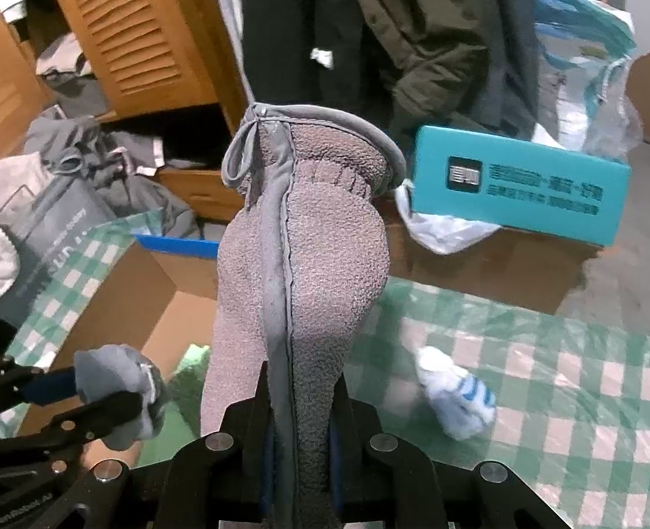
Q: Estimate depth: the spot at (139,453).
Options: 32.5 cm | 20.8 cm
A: 32.5 cm
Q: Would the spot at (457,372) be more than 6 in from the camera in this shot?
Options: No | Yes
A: Yes
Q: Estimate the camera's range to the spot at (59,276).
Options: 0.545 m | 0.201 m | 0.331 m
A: 0.545 m
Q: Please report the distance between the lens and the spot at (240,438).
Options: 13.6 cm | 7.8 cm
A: 7.8 cm
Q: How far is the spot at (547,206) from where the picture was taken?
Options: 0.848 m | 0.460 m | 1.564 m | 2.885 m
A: 0.460 m
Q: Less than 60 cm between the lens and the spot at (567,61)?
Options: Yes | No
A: Yes
